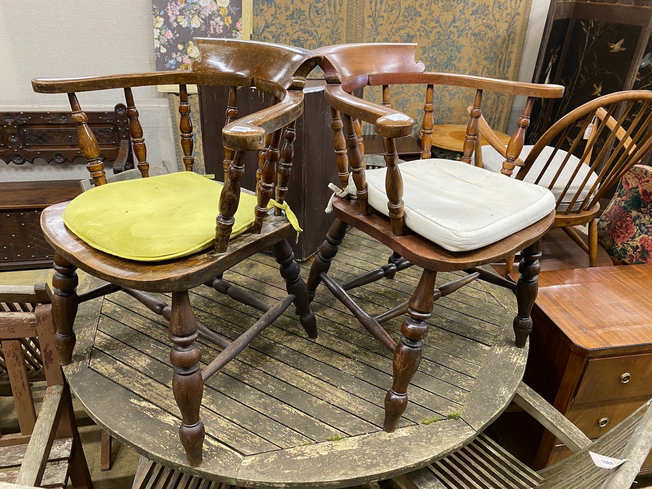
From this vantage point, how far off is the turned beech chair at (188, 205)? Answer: 126.5 centimeters.
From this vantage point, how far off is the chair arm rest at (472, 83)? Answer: 144.5 centimeters.
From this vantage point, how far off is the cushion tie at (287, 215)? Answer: 128.4 centimeters.
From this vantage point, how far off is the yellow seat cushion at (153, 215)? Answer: 120.1 centimeters.
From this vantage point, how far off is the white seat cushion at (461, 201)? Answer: 126.2 centimeters.
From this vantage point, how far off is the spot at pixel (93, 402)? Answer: 126.2 centimeters.
